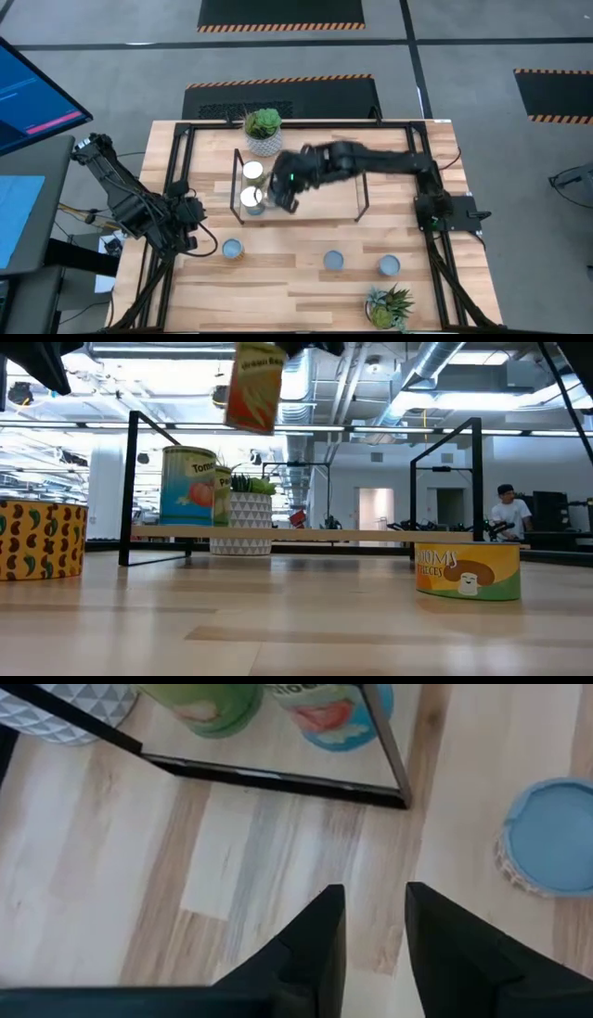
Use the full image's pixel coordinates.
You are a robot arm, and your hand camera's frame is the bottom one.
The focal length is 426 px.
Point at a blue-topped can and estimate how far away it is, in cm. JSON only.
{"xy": [566, 835], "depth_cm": 23.1}
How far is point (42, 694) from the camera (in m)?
0.24
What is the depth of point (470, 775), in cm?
30.2
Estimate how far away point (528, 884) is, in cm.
23.2
